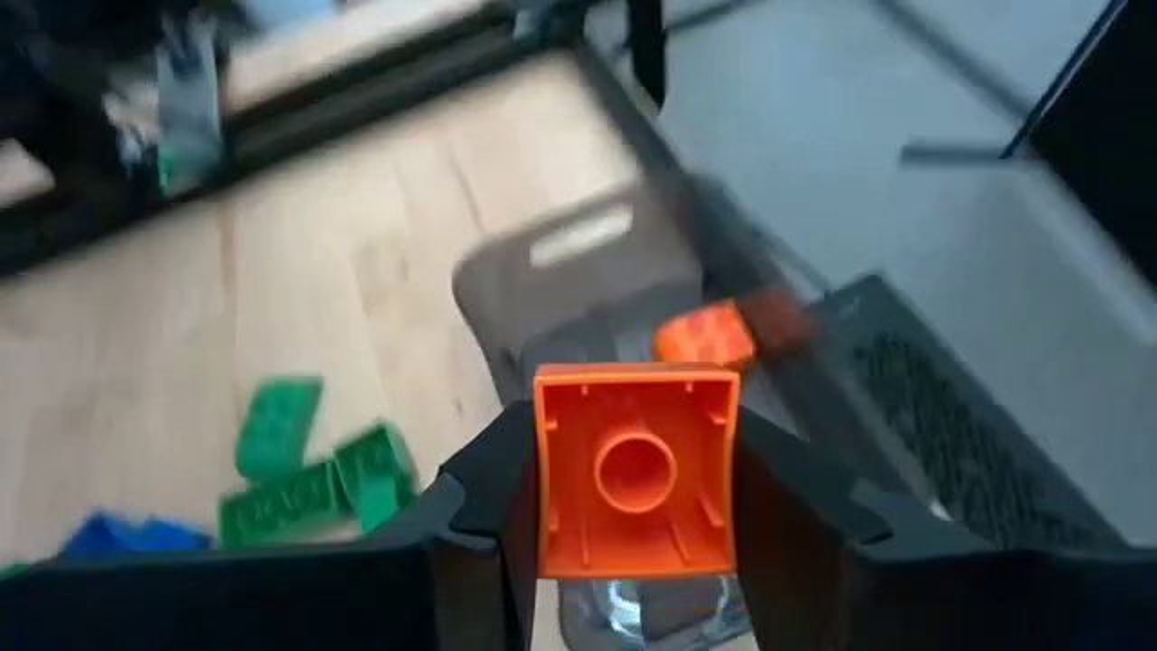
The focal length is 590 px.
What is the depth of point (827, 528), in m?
0.067
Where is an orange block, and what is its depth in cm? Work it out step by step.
Pixel: (633, 418)
Edge pixels: (636, 364), (636, 577)
Size in the image = 577 - 364 = 213 px
Physical size: about 3.3 cm
Distance = focal length * physical size / size in the image = 590 * 3.3 / 213 = 9.1 cm
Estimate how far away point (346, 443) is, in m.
0.311
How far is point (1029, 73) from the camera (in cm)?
143.0
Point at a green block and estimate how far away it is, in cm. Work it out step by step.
Pixel: (282, 405)
Edge pixels: (263, 480), (290, 376)
Size in the image = sqrt((290 - 263)^2 + (480 - 376)^2) = 107 px
Physical size: about 6.0 cm
Distance = focal length * physical size / size in the image = 590 * 6.0 / 107 = 33.1 cm
